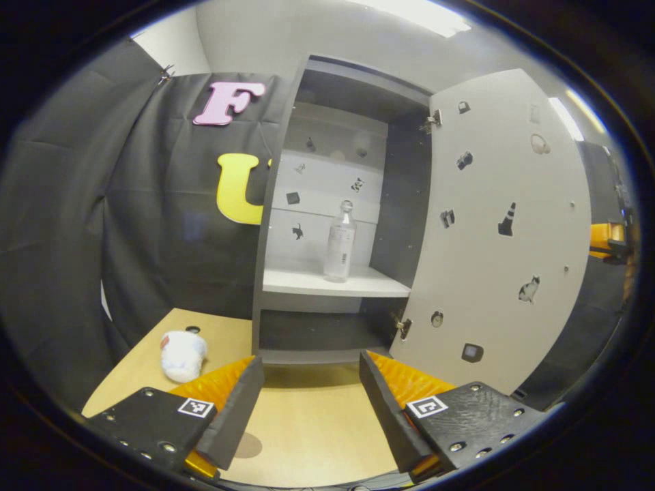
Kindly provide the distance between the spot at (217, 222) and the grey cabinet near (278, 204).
29.0 centimetres
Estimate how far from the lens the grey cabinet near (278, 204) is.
65.2 centimetres
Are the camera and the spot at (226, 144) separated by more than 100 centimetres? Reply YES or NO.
NO
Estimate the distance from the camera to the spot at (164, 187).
66.1 centimetres
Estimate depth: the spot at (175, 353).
37.5 centimetres
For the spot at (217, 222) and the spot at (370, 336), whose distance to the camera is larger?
the spot at (217, 222)
